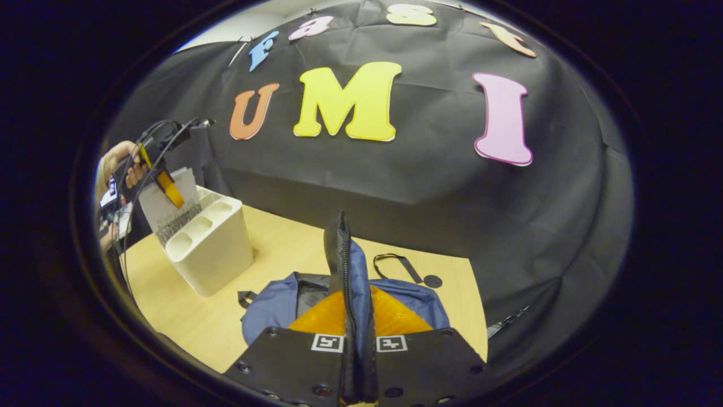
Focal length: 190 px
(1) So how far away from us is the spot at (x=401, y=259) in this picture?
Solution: 511 millimetres, roughly.
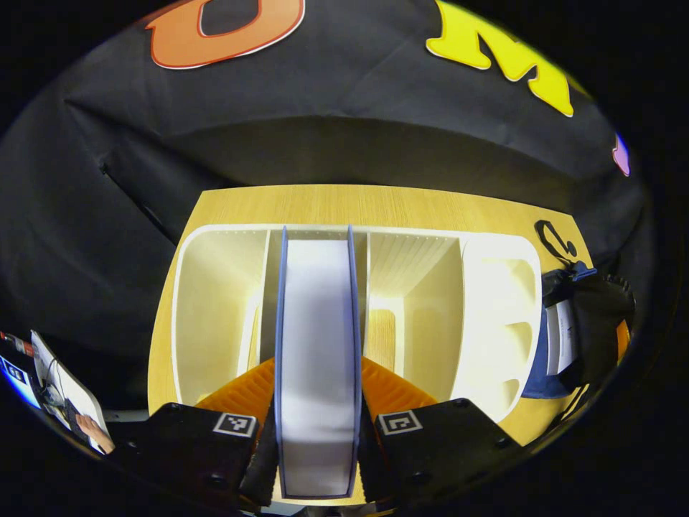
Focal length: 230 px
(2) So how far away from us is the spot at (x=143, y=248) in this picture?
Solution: 475 millimetres, roughly.
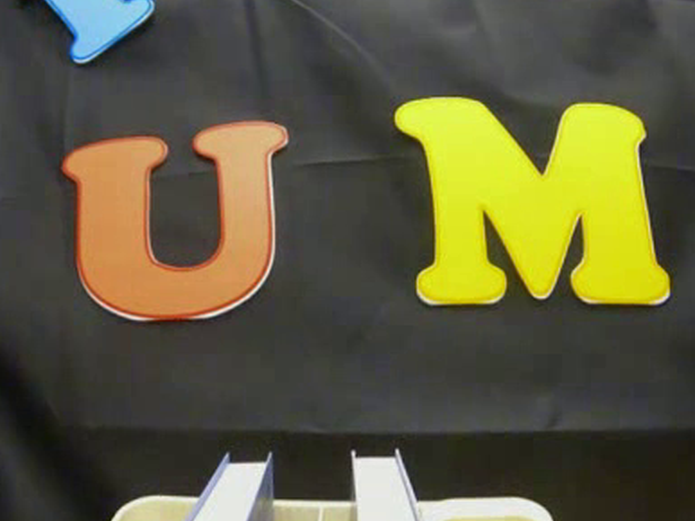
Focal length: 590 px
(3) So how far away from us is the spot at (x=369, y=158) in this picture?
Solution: 723 millimetres, roughly.
